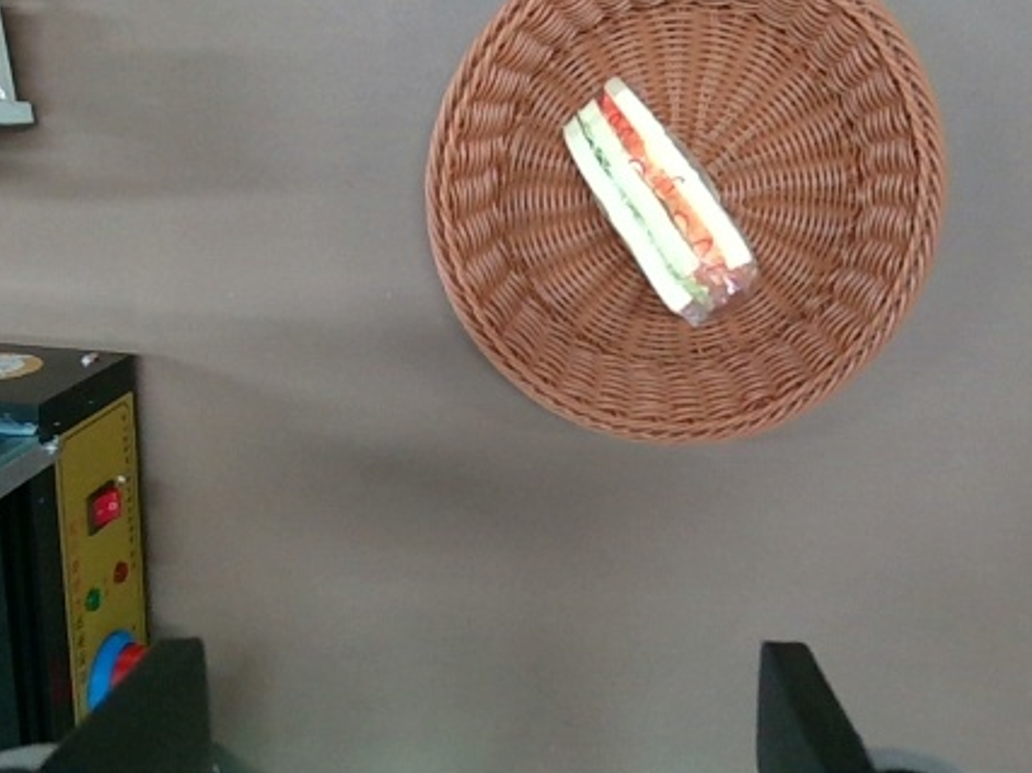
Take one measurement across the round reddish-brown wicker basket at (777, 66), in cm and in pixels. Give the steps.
Actual size: about 29.0 cm
Edge pixels: (428, 182), (943, 182)
Size in the image = 943 - 428 = 515 px
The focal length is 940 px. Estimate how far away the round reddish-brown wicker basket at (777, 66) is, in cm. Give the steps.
Distance = focal length * actual size / size in the image = 940 * 29.0 / 515 = 52.9 cm
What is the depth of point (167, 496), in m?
0.65
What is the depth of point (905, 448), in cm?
62.5
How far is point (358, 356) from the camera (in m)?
0.62
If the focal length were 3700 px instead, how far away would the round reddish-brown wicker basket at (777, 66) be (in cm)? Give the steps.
Distance = focal length * actual size / size in the image = 3700 * 29.0 / 515 = 208.3 cm
